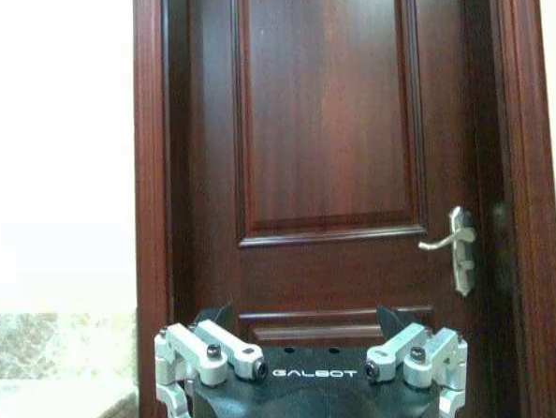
How much distance separates the camera from the point at (281,107)?
A: 0.429 m
B: 0.741 m
B
I want to know how far the point at (373,368) is from the camera.
A: 0.083 m
B: 0.058 m
C: 0.120 m
C
distance the point at (281,107) and the point at (151,246)
A: 0.379 m
B: 0.243 m
A
i need the depth for the point at (96,12)
A: 3.259 m
B: 1.529 m
C: 0.336 m
D: 0.717 m
D
At what distance from the camera does the point at (198,126) appear?
A: 0.769 m
B: 0.463 m
C: 1.279 m
D: 0.279 m
A
The point at (77,63) — depth?
A: 0.406 m
B: 0.716 m
C: 2.233 m
D: 1.264 m
B
